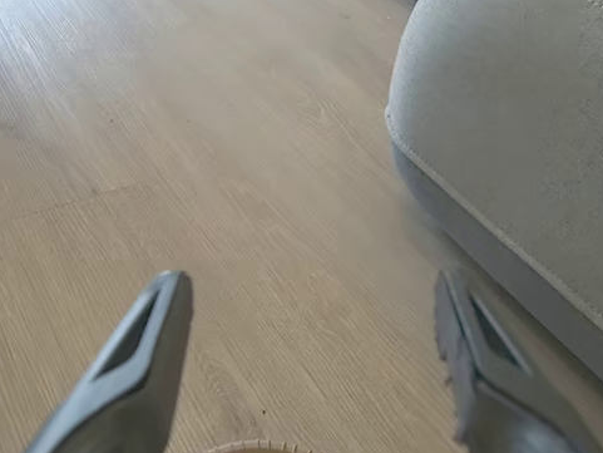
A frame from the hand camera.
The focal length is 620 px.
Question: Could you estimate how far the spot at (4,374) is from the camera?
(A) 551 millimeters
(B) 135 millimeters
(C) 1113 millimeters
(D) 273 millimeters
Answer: (A) 551 millimeters

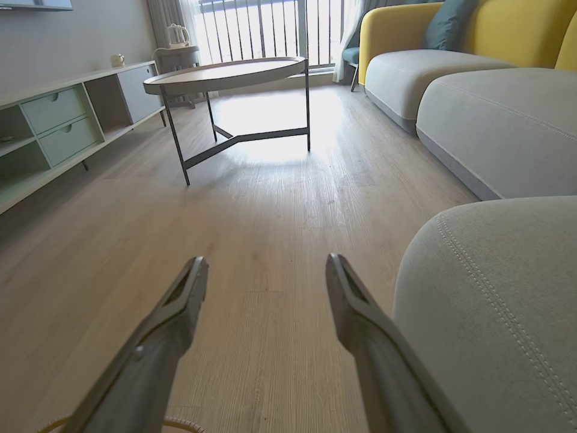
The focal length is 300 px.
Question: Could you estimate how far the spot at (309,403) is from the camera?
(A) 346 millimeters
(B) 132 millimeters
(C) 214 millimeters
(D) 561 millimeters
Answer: (D) 561 millimeters

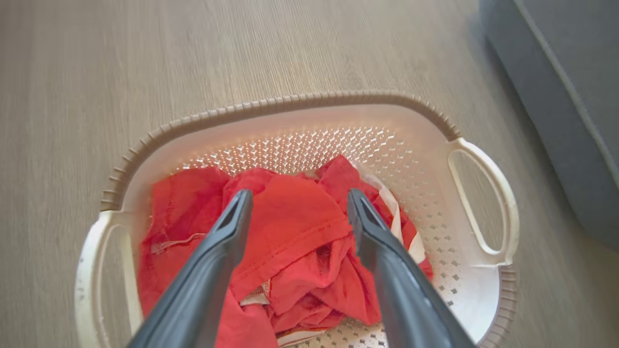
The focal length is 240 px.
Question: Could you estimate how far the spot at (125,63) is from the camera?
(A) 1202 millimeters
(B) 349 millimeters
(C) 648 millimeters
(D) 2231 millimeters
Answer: (B) 349 millimeters

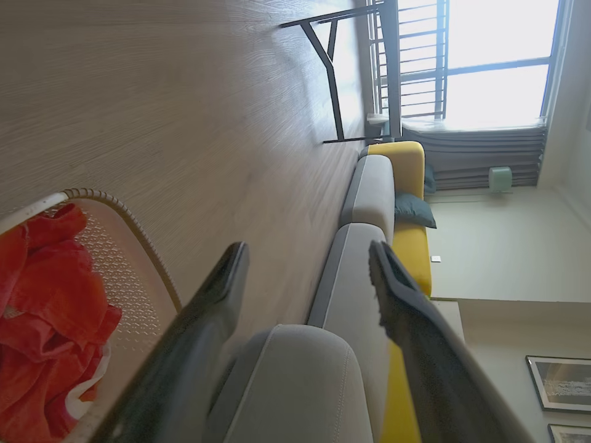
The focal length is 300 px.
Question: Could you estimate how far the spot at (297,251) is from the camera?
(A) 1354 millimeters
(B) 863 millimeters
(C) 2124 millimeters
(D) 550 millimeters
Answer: (A) 1354 millimeters

